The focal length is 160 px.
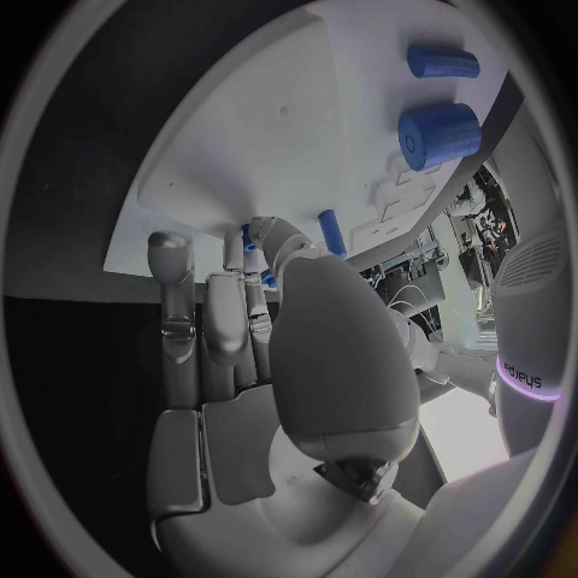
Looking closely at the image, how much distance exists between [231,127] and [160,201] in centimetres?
5.0

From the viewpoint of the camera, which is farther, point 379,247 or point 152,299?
point 379,247

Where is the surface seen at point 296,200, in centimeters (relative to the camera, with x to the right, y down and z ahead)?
(0.9, -5.3, 11.3)

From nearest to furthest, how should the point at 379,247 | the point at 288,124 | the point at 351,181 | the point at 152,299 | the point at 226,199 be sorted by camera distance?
1. the point at 288,124
2. the point at 226,199
3. the point at 351,181
4. the point at 152,299
5. the point at 379,247

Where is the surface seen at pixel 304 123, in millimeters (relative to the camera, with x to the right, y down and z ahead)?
(9, -62, 60)

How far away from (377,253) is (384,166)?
1.345 ft

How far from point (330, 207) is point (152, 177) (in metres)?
0.14

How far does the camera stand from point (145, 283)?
17.1 cm

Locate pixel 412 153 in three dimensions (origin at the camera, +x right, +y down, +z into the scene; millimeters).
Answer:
(85, -73, 74)

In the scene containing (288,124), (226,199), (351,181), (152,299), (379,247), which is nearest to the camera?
(288,124)

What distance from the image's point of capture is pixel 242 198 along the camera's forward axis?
3.66 inches

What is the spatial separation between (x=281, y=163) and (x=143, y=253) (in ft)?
0.45

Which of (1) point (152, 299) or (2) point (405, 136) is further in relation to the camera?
(1) point (152, 299)

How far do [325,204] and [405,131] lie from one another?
0.08 meters

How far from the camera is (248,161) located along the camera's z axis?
7.1cm

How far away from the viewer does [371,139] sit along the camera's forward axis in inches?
3.35

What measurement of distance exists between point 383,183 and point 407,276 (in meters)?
1.61

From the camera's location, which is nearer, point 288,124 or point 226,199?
point 288,124

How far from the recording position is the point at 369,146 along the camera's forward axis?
9.1cm

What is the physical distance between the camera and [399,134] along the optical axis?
0.08m

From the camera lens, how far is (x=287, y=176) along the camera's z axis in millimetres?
89

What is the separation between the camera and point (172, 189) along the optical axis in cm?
6.5

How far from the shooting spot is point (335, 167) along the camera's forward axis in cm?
9.3
